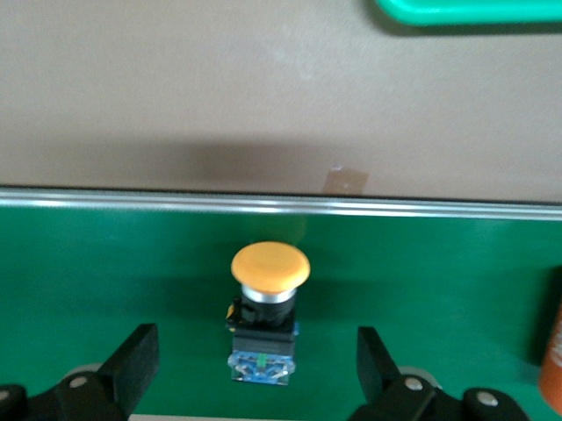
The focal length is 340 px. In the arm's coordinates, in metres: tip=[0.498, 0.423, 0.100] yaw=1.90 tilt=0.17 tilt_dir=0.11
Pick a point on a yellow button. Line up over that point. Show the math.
Yellow button: at (270, 311)
Going straight down, the gripper lands at: (264, 307)
Offset right in the image ≈ 0.002 m
Offset up in the image ≈ -0.003 m
Image right, in the arm's axes = (cos(yaw), sin(yaw)) = (cos(1.90), sin(1.90)) = (-0.323, 0.946)
Image up, in the arm's axes = (-sin(yaw), cos(yaw)) = (-0.946, -0.323)
Move = offset right × image right + offset up × image up = 0.002 × (-0.323, 0.946) + (-0.003) × (-0.946, -0.323) = (0.002, 0.003) m
New position = tip + move = (0.498, 0.423) + (0.002, 0.003) = (0.500, 0.426) m
Distance to move = √(0.002² + 0.003²) = 0.004 m
Lined up already (within 0.02 m)? 0.004 < 0.02, so yes
